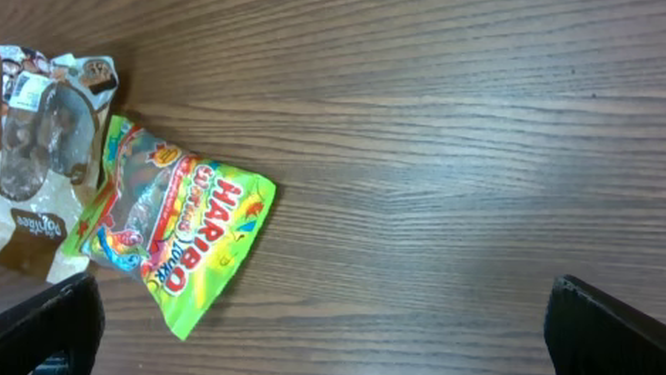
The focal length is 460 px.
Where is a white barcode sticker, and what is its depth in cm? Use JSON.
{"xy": [33, 83], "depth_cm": 46.3}
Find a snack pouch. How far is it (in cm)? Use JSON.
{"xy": [172, 219], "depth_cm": 39.6}
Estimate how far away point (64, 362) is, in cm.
8.2
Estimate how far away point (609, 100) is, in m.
0.314
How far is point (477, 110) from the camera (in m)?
0.344
